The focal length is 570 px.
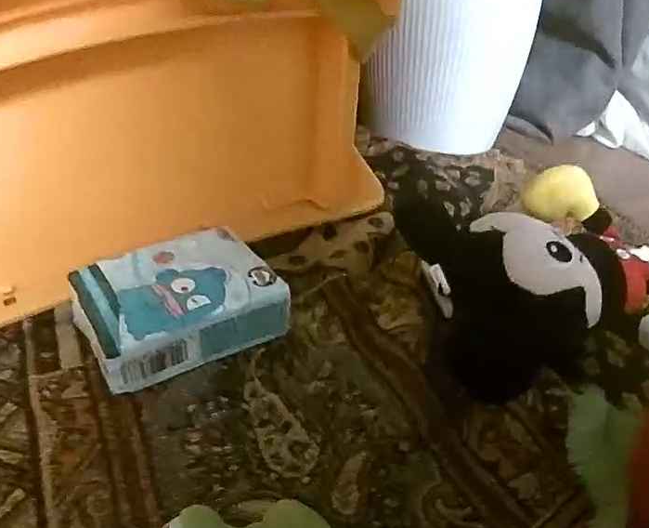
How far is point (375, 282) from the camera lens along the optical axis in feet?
0.848

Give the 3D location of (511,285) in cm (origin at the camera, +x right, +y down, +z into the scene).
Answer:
(6.7, 0.5, 20.0)

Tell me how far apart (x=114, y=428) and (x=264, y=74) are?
153 mm

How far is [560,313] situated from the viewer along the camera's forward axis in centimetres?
19.8

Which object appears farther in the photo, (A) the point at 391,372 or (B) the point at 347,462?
(A) the point at 391,372

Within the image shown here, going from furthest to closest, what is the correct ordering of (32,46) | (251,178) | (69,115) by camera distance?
(251,178) → (69,115) → (32,46)

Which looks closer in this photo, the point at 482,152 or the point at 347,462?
the point at 347,462

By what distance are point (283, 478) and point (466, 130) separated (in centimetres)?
30.5

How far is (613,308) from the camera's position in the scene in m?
0.222

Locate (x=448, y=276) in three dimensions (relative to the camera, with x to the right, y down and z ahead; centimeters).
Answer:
(4.7, 0.3, 21.4)

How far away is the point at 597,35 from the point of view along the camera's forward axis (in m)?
0.420

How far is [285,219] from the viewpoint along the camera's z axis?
273 mm

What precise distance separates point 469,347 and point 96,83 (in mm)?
162

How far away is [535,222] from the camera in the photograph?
21.7 centimetres

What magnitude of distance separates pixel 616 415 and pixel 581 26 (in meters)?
0.378

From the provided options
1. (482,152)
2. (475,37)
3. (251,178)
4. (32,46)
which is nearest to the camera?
(32,46)

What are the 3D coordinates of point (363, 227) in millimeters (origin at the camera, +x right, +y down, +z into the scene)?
(20, -19, 293)

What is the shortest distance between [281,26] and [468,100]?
199mm

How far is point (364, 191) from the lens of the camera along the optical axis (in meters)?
0.294

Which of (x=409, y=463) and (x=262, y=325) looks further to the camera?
(x=262, y=325)

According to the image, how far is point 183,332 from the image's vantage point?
0.190 m

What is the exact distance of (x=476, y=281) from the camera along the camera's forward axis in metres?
0.207

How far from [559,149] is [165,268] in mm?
374
